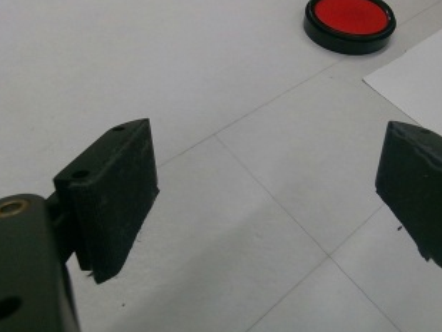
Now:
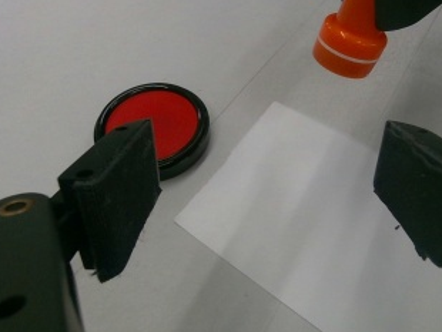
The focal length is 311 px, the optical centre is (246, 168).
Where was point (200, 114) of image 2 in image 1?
[390, 17]
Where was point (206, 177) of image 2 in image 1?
[386, 61]
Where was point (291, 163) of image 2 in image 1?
out of view
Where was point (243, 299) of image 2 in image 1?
hidden
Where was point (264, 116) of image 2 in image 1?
[435, 35]
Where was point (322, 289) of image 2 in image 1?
out of view
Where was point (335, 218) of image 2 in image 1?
out of view
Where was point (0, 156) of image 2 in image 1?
[228, 15]
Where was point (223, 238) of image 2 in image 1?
[400, 99]
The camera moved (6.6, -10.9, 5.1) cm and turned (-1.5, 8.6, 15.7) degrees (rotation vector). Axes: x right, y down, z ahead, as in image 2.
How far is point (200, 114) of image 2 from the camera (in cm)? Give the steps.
Same point in image 1: (390, 17)
Lens distortion: small
With the camera's turn undone = (390, 17) rotated by (1.5, -8.6, -15.7) degrees = (294, -12)
Shift in y = -12 − 114 = -126 px
Pixels from centre = -12 − 168 = -180 px
Depth = (focal length × move down − pixels from centre × move ahead) / shift = (311 × (-10.9) − (-180) × 5.1) / (-126) = (-3389.9 − (-918)) / (-126) = -2471.9 / (-126) = 19.6 cm
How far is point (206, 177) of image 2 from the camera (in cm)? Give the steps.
Same point in image 1: (386, 61)
Lens distortion: small
With the camera's turn undone = (386, 61) rotated by (1.5, -8.6, -15.7) degrees = (301, 30)
Shift in y = 30 − 177 = -147 px
Pixels from centre = 30 − 168 = -138 px
Depth = (focal length × move down − pixels from centre × move ahead) / shift = (311 × (-10.9) − (-138) × 5.1) / (-147) = (-3389.9 − (-703.8)) / (-147) = -2686.1 / (-147) = 18.3 cm
